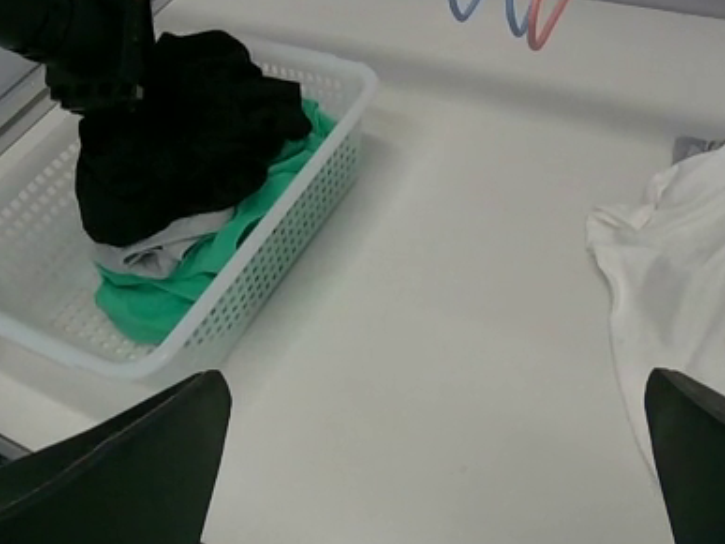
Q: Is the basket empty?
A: No, it has cloth in it.
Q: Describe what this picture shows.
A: A white plastic basket holding black, grey and green cloth sits on a white surface, with a white cloth lying to the right and dark gripper fingers at the lower edges.
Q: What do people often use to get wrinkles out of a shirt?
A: An iron or a steamer.
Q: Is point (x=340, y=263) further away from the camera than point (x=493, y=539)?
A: yes
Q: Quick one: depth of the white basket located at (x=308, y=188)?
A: It's about 61.9 centimeters away.
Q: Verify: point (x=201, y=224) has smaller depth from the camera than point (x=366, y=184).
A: yes
